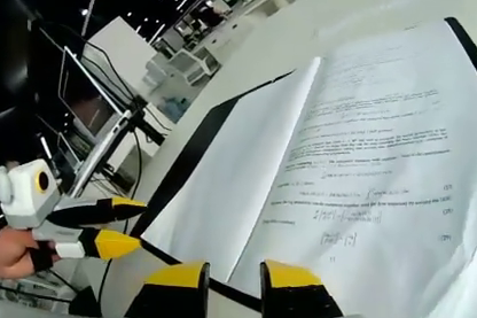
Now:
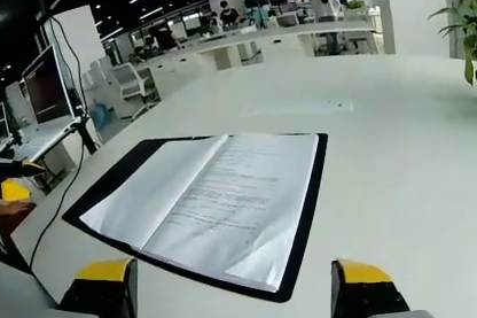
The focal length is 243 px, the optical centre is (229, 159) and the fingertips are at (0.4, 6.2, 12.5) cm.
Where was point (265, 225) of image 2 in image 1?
[467, 186]
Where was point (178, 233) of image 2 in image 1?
[292, 243]
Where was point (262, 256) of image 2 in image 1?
out of view
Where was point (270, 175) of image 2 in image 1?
[419, 87]
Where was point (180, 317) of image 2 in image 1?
out of view
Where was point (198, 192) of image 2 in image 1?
[309, 151]
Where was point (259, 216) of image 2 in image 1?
[446, 167]
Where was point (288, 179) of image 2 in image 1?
[454, 87]
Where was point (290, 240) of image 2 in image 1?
out of view
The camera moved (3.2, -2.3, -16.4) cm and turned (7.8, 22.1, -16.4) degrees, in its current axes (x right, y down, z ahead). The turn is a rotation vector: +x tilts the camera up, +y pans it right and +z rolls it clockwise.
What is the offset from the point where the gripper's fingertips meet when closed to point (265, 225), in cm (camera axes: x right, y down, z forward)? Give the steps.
Match in image 1: (467, 186)
Lens distortion: too large to triangulate
Depth by eye: about 27.6 cm
Right of the camera: about 4.2 cm
Down from the camera: about 7.9 cm
Offset = (right, down, depth) - fingertips = (4.2, 7.9, 27.6) - (0.4, 6.2, 12.5) = (3.8, 1.7, 15.1) cm
Would the fingertips close on that exact spot? no
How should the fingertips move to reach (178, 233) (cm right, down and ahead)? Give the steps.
Match in image 1: (292, 243)
Lens distortion: small
With the camera's turn undone = (292, 243) rotated by (-7.8, -22.1, 16.4) degrees = (166, 283)
Disparity in y = 283 - 233 = 50 px
Pixels from centre = 283 - 159 = 124 px
Depth = (focal length * move down - pixels from centre * move ahead) / disparity = (243 * (-2.3) - 124 * (-16.4)) / 50 = (-558.9 - (-2033.6)) / 50 = 1474.7 / 50 = 29.5 cm
Right of the camera: about -6.5 cm
Down from the camera: about 9.5 cm
Offset = (right, down, depth) - fingertips = (-6.5, 9.5, 29.5) - (0.4, 6.2, 12.5) = (-6.9, 3.3, 17.0) cm
Would the fingertips close on that exact spot? no
